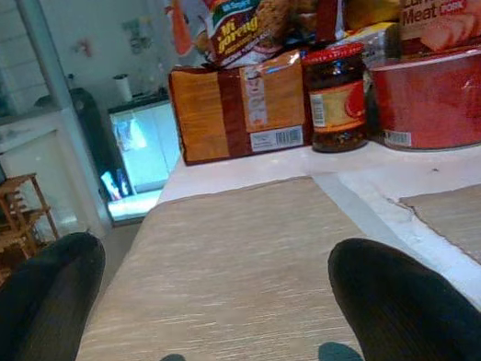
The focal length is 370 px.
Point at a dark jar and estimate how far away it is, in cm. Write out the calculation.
Position in the image: (335, 69)
Opposite edges: (332, 48), (345, 151)
Size in pixels = √((345 − 332)² + (151 − 48)²) = 104 px
Real size ≈ 10.8 cm
Distance = focal length × real size / size in pixels = 370 × 10.8 / 104 = 38.4 cm
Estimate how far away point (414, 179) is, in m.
0.308
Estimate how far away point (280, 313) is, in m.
0.192
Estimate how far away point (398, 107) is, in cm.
35.8
